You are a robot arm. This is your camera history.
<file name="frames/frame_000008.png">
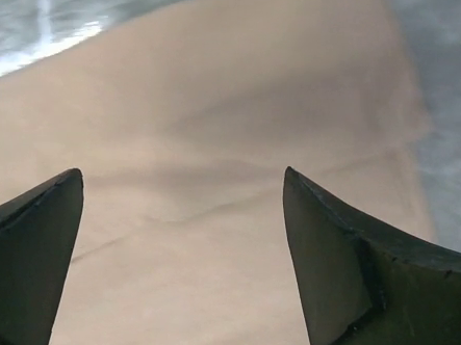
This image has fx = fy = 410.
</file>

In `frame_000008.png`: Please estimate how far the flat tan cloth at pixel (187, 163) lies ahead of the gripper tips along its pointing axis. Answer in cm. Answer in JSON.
{"value_cm": 4.5}
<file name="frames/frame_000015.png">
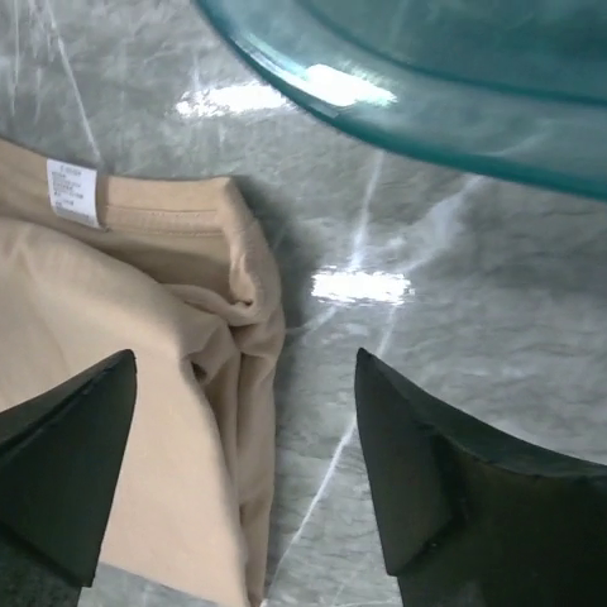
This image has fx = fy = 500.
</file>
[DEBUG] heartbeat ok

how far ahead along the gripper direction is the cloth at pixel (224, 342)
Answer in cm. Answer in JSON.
{"value_cm": 2.9}
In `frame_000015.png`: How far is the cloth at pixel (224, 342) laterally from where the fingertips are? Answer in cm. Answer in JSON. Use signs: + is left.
{"left_cm": 0.9}
